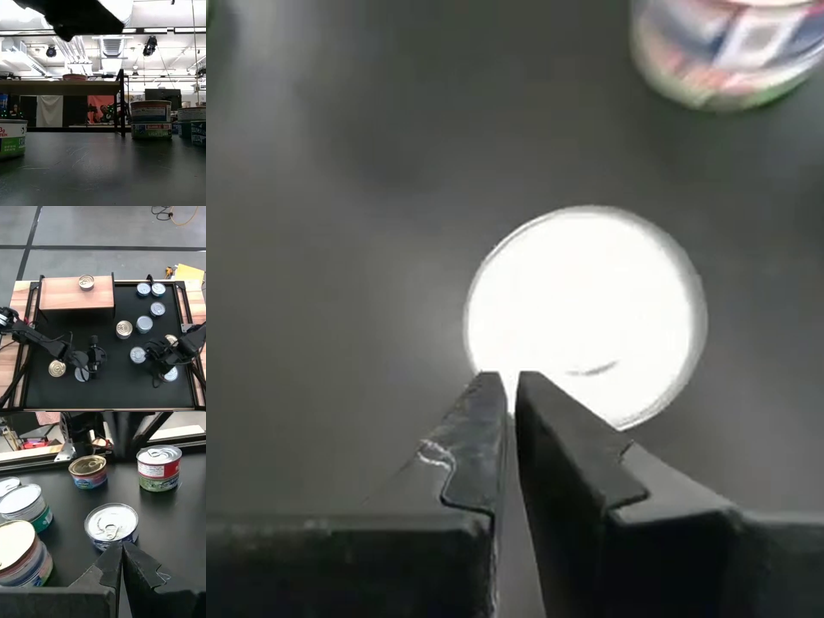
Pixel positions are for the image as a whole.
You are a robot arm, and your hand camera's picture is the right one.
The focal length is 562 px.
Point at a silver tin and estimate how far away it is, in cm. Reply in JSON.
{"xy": [585, 337], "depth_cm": 23.9}
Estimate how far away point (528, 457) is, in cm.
9.2
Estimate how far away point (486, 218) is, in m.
0.26
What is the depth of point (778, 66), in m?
0.21
